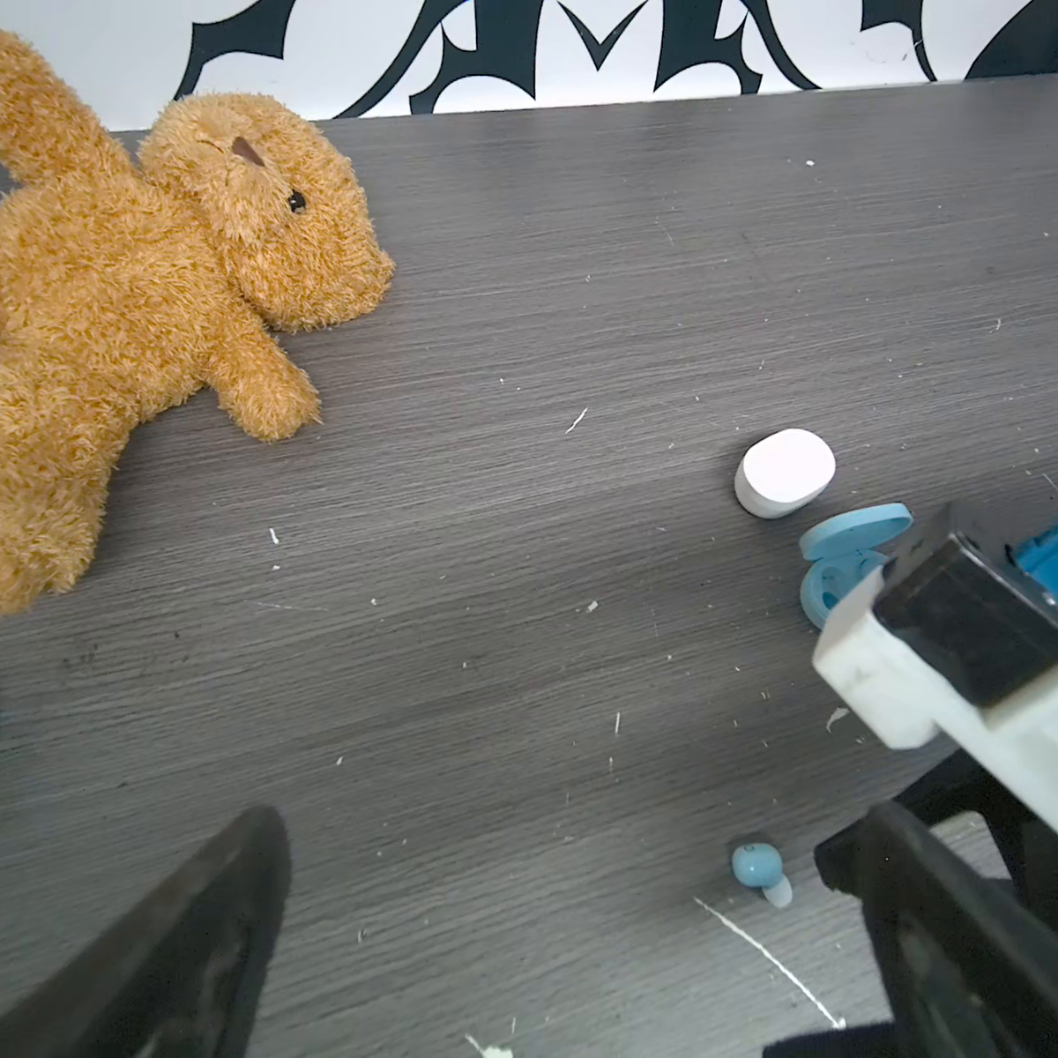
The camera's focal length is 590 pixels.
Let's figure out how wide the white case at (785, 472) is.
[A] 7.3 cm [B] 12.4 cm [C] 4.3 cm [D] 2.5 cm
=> C
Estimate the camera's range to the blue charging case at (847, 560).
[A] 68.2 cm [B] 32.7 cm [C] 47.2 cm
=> B
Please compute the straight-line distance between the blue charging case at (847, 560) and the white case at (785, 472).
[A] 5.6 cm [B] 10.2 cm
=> A
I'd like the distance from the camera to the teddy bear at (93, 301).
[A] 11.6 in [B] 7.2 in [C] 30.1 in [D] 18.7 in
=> A
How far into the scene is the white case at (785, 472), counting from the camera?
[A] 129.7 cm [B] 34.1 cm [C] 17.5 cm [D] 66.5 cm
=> B
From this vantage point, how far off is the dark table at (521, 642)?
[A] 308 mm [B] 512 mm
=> A
